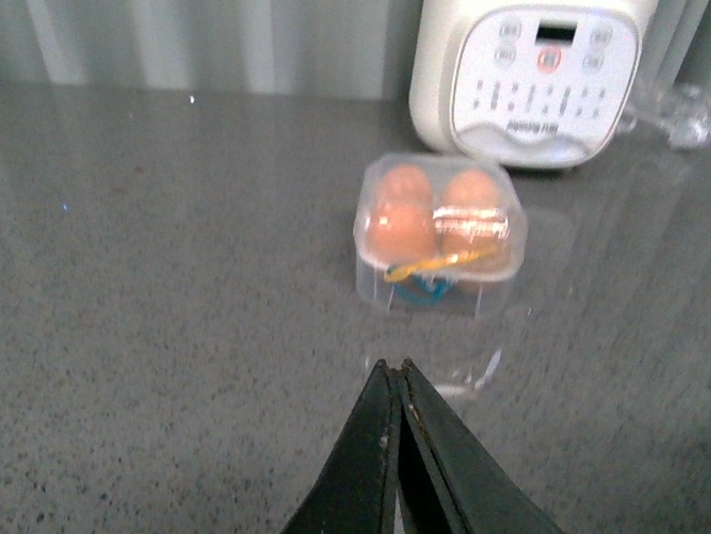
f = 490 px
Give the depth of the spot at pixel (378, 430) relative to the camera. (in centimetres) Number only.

7.6

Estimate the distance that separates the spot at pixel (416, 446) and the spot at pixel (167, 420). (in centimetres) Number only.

18.0

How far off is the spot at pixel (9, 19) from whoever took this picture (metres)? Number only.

0.650

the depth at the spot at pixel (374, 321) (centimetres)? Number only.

28.8

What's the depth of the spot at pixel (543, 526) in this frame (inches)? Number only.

2.4

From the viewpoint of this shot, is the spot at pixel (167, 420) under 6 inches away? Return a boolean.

False

